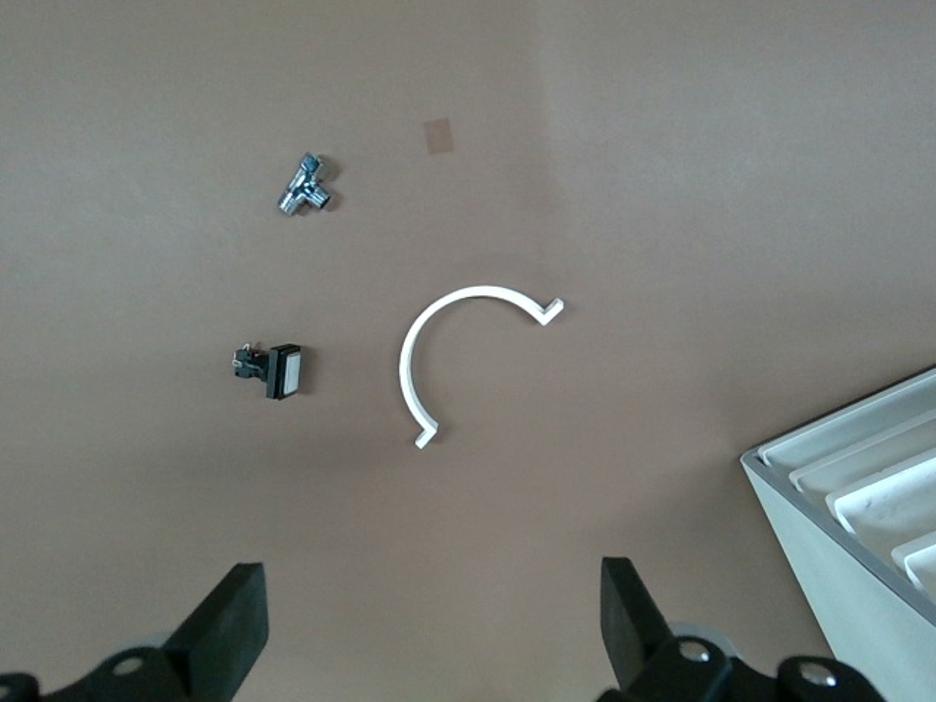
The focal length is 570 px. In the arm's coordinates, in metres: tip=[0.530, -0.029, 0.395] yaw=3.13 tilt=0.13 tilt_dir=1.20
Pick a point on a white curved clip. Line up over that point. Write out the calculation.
White curved clip: pixel (544, 315)
Spot straight below the gripper: (481, 333)
Gap right in the image ≈ 0.061 m
Gap up in the image ≈ 0.020 m
Image right, in the arm's axes = (cos(yaw), sin(yaw)) = (cos(3.13), sin(3.13)) = (-1.000, 0.012)
Image up, in the arm's axes = (-sin(yaw), cos(yaw)) = (-0.012, -1.000)
Move = gap right × image right + gap up × image up = 0.061 × (-1.000, 0.012) + 0.020 × (-0.012, -1.000) = (-0.061, -0.019) m
Goal = tip + move = (0.530, -0.029) + (-0.061, -0.019) = (0.469, -0.048) m
Distance to move = √((-0.061)² + (-0.019)²) = 0.064 m
Lined up before moving (within 0.02 m)? 0.064 ≥ 0.02, so no
